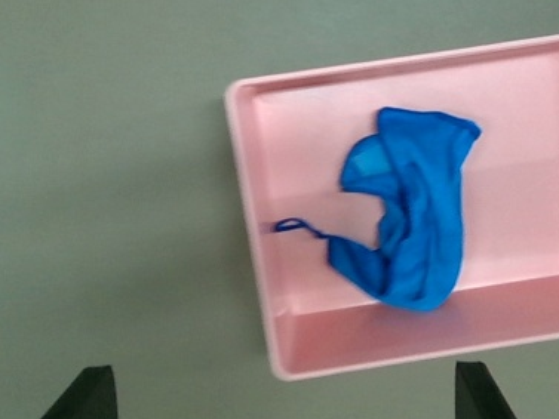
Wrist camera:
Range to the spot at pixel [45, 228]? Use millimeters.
The camera is 557 millimeters from the spot at pixel [45, 228].
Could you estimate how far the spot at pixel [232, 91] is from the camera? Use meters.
The depth is 0.430 meters.
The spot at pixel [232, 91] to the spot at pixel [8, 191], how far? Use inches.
Roughly 10.1 inches.
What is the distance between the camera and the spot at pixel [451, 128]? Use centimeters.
Close to 50.3 centimeters.
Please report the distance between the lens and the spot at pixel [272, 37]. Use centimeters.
It's 50.5 centimeters away.
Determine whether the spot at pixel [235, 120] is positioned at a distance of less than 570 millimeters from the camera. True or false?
True
